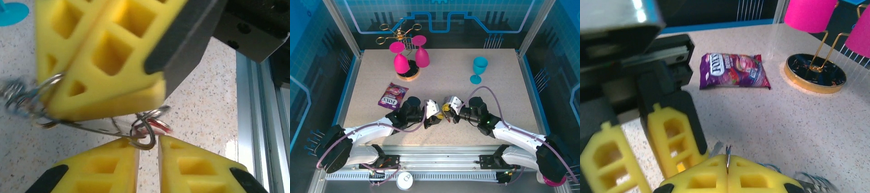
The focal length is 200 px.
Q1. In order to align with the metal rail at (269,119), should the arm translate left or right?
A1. right

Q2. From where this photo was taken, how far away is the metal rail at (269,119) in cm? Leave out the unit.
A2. 26.4

